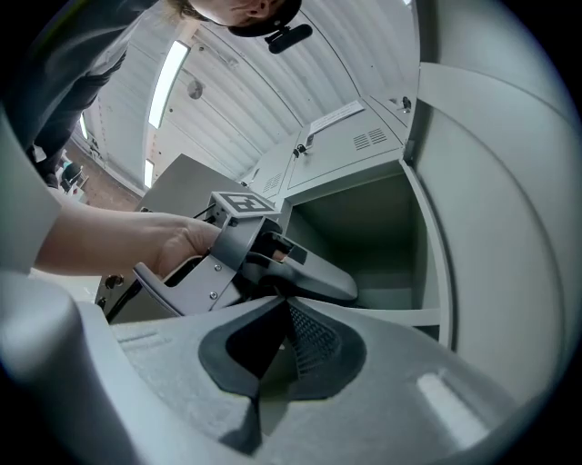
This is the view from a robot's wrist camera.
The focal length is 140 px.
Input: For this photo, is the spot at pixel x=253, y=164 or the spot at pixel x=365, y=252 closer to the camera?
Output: the spot at pixel x=365, y=252
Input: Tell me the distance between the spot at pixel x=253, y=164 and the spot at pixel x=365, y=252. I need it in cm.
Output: 210.8 centimeters
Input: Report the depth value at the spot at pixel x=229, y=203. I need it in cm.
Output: 13.3 centimeters
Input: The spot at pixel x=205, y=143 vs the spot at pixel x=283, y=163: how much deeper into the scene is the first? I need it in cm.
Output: 124.6 centimeters
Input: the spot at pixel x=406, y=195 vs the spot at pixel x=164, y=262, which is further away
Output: the spot at pixel x=406, y=195
